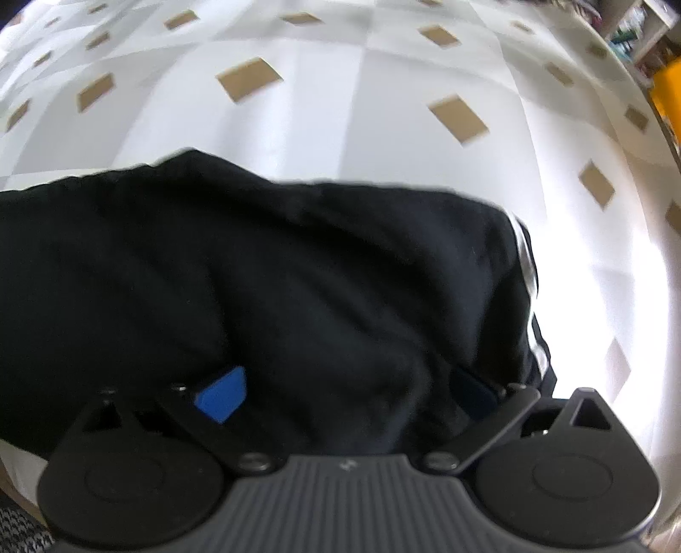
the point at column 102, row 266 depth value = 14.3 cm.
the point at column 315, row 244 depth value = 14.6 cm.
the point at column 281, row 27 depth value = 26.8 cm.
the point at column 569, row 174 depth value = 23.7 cm.
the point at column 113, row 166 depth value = 17.4 cm.
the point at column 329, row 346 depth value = 14.5 cm.
